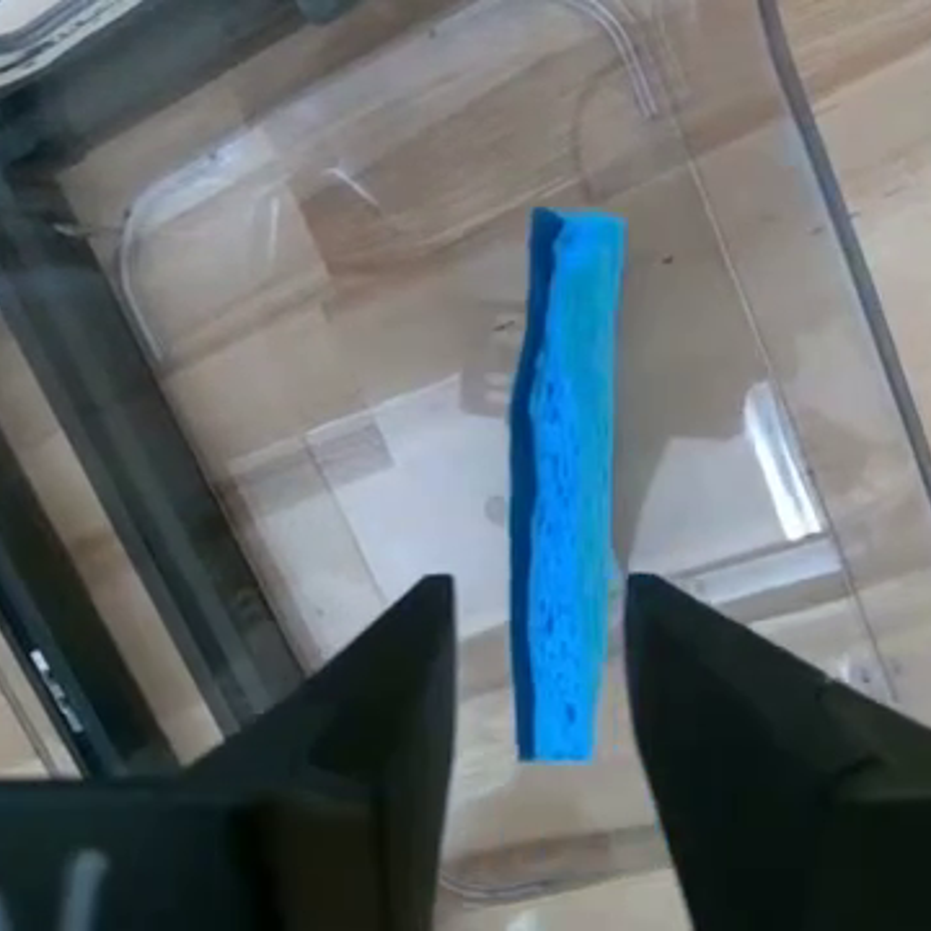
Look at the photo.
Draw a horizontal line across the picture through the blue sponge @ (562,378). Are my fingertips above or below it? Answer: below
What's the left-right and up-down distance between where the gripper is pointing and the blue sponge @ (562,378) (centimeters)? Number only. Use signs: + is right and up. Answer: [0.6, 2.2]
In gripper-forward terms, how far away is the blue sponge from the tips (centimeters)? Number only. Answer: 4.3
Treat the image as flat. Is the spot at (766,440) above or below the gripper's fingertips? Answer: above
